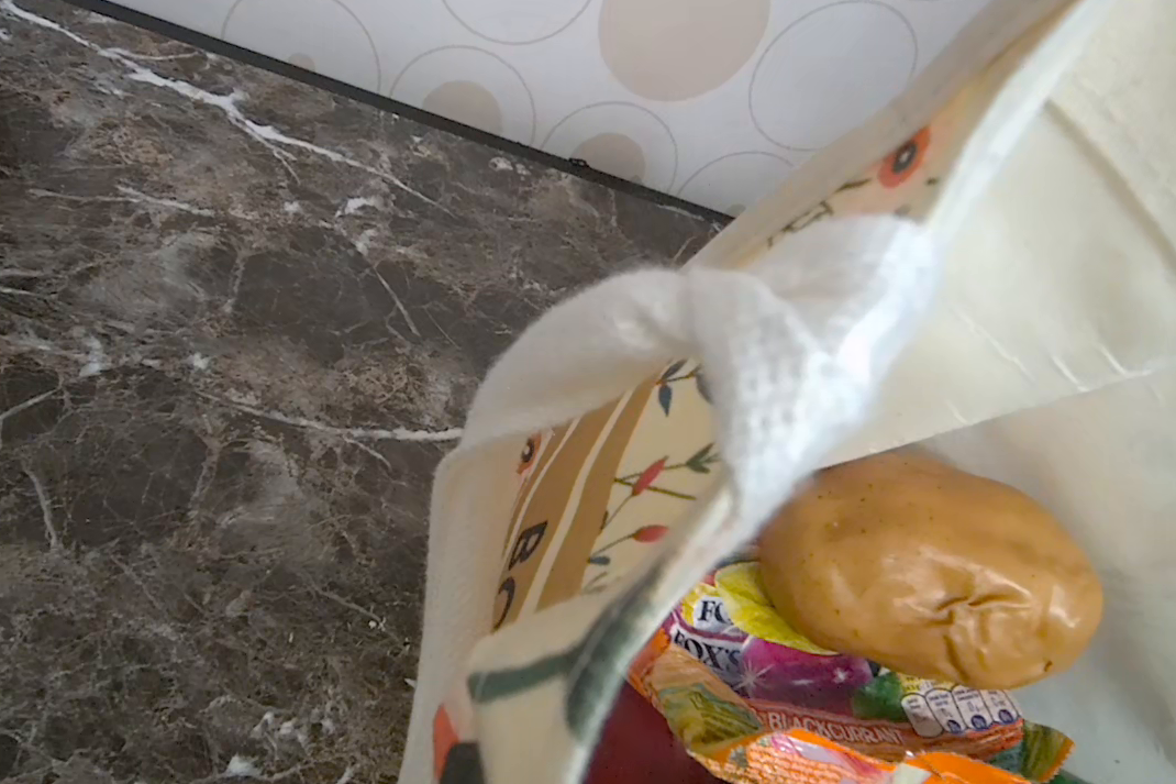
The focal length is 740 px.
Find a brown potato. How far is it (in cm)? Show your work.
Position in the image: (924, 572)
Edge pixels: (899, 671), (965, 473)
Size in pixels = √((965 - 899)² + (671 - 473)²) = 209 px
Actual size ≈ 5.7 cm
Depth = focal length × actual size / size in pixels = 740 × 5.7 / 209 = 20.2 cm
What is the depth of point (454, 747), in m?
0.08
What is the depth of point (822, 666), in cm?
22.1
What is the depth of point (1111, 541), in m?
0.22
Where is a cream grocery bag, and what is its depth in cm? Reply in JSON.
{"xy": [1122, 246], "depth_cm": 13.1}
